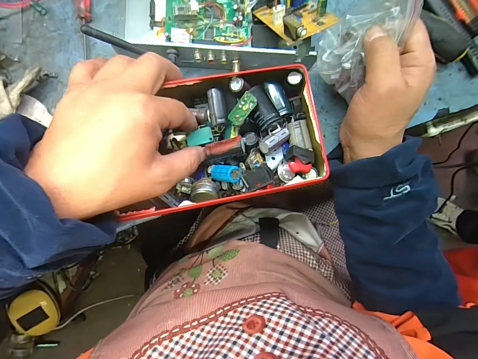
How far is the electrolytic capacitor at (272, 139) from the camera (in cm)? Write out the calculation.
Endpoints: (259, 149), (288, 131)
True size ≈ 3.5 cm
Size in the image = √((288 - 259)² + (149 - 131)²) = 34 px
Focal length ≈ 260 px
Distance from the camera = focal length × true size / size in the image = 260 × 3.5 / 34 = 26.8 cm
